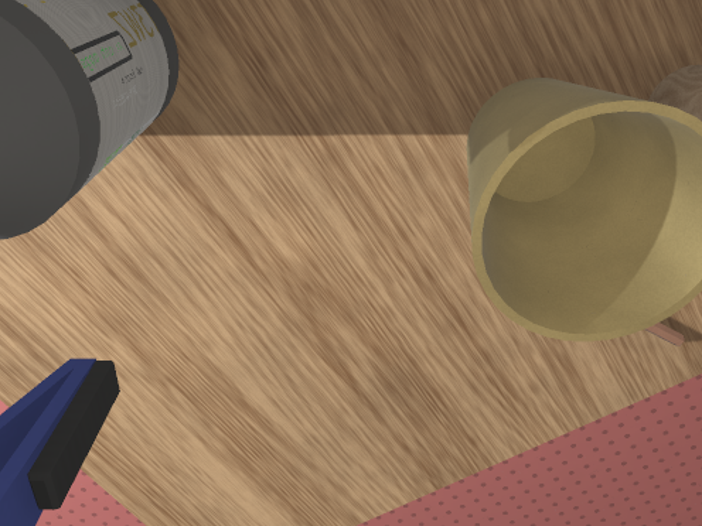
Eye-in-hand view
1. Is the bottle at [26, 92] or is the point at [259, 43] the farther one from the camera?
The point at [259, 43]
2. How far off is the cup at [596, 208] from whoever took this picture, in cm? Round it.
24 centimeters
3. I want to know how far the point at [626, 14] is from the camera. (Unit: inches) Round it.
9 inches
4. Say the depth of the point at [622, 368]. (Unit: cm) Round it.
31 centimeters
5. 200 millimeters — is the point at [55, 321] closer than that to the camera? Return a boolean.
False
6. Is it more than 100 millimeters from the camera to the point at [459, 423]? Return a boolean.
True
